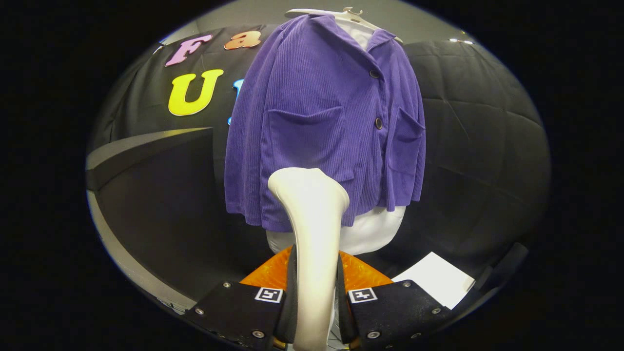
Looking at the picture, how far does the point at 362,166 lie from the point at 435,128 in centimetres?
62.5

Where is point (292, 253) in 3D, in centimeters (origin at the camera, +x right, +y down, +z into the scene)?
(-2.1, 7.3, 12.8)

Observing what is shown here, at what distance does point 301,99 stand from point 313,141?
8.3 centimetres

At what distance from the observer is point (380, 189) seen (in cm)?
30.1

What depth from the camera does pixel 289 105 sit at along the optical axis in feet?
0.74

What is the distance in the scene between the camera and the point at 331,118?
0.791ft

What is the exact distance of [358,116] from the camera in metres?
0.25

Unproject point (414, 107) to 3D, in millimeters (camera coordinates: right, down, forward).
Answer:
(228, -197, 282)

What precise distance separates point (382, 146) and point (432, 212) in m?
0.62

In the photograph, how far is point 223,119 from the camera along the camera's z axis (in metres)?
0.64

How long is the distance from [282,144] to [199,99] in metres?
0.74

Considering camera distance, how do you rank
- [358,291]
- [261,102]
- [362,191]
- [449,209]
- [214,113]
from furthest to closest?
[214,113], [449,209], [362,191], [261,102], [358,291]

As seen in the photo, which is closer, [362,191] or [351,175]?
[351,175]

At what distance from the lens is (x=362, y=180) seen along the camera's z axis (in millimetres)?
270

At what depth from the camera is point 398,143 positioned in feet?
0.91

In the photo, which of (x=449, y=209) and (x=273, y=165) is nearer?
(x=273, y=165)

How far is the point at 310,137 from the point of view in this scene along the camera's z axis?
242 millimetres

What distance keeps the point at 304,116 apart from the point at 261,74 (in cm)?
12.4

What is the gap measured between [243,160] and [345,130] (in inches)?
7.13

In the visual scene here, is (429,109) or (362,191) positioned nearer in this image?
(362,191)

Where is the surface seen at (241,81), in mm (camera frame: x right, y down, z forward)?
(-380, -587, 594)

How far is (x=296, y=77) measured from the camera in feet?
0.68

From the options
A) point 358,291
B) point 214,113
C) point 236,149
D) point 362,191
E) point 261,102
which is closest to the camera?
point 358,291
